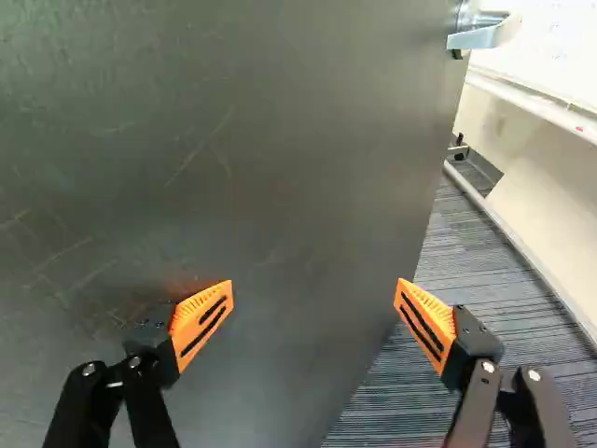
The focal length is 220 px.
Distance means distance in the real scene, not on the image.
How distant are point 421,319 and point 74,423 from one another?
0.563 ft

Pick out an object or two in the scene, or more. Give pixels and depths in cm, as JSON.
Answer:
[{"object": "striped carpet", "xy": [448, 247], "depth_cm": 123.0}]

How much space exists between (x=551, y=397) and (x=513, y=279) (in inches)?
51.58

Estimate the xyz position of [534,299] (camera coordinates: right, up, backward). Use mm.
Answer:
(1012, -290, -959)

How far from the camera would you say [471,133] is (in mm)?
1703

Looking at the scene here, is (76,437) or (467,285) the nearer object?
(76,437)

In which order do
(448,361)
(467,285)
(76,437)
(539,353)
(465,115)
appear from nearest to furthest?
1. (76,437)
2. (448,361)
3. (539,353)
4. (467,285)
5. (465,115)

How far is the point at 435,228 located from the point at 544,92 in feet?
2.46

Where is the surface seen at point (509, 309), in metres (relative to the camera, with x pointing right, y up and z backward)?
(0.891, -0.330, -0.951)

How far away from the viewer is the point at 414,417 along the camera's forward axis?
30.19 inches

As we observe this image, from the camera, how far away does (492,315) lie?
948 millimetres

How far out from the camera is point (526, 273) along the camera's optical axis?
1048mm

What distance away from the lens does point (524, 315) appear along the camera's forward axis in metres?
0.92

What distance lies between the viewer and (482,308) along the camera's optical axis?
973 mm

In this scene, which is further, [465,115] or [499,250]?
[465,115]

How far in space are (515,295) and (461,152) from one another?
1.27 m

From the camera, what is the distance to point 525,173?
1.10m

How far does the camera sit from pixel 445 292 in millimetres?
1055
